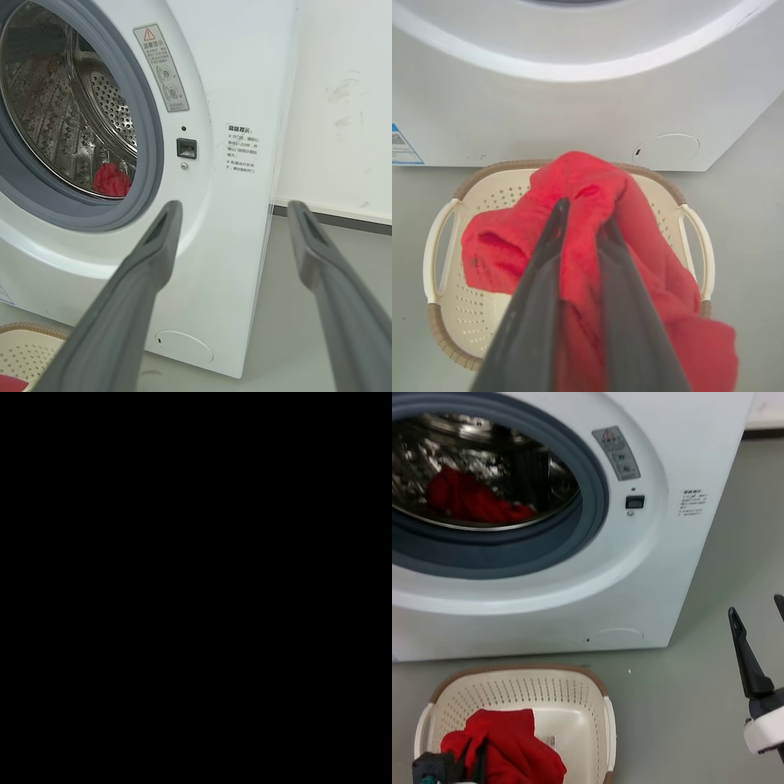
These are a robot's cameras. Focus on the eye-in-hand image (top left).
**Is the spot at (190, 239) nearer to the camera than the spot at (274, 134), or the other way round? Return JSON.**
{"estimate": "spot at (274, 134)"}

**I want to know how far the spot at (1, 49) is from the camera. Answer in millimetres. Return JSON.**
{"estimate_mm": 431}

**ok so the spot at (125, 61) and the spot at (208, 378), which one is further away from the camera in this shot
Return JSON.**
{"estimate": "spot at (208, 378)"}

**Report the point-to-point distance between the spot at (125, 61) and the spot at (274, 134). Answer in millimetres. Return JSON.**
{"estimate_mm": 165}

